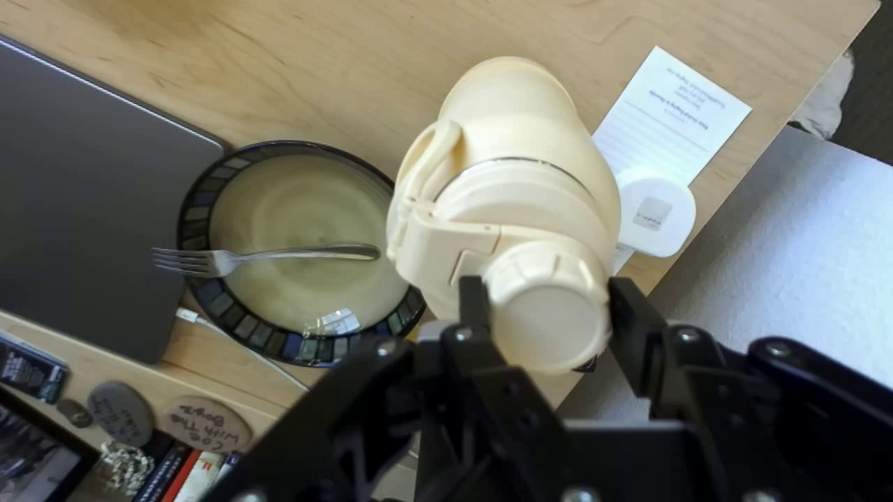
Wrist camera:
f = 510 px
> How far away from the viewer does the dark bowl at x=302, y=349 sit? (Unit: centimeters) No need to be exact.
It's 45 cm away.
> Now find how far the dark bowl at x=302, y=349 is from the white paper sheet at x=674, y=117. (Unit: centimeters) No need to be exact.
Estimated: 36 cm.
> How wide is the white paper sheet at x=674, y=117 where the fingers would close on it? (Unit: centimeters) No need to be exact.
Around 9 cm, I'd say.
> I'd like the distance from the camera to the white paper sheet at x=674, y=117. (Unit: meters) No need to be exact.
I'd estimate 0.40 m.
